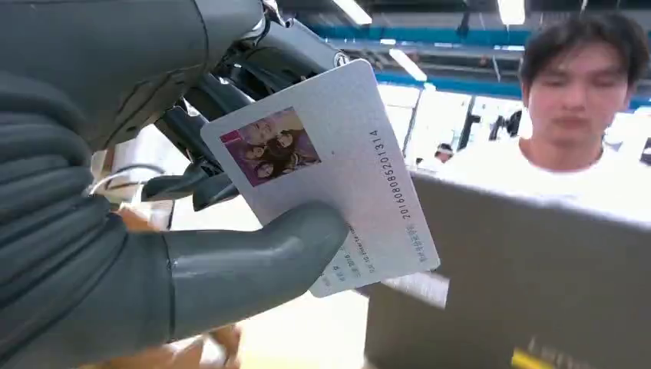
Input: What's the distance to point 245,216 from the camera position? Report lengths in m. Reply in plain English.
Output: Point 245,216 appears at a camera distance of 0.660 metres.
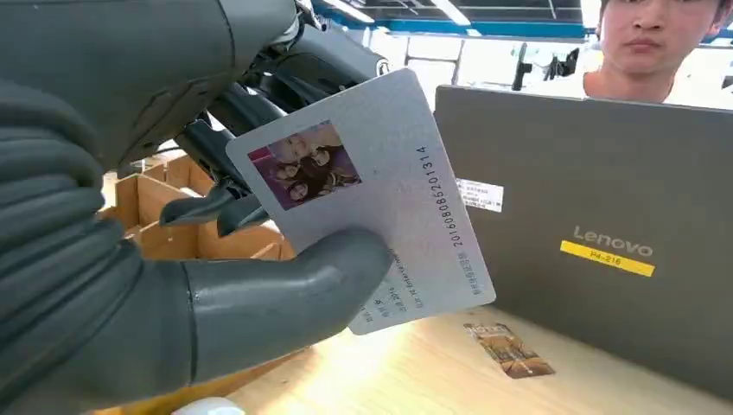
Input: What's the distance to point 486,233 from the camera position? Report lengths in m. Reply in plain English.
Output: Point 486,233 appears at a camera distance of 0.391 metres.
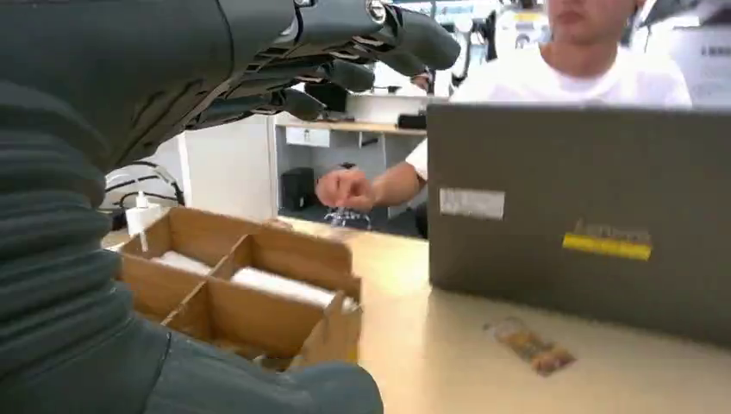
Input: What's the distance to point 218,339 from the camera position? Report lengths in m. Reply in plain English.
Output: Point 218,339 appears at a camera distance of 0.281 metres.
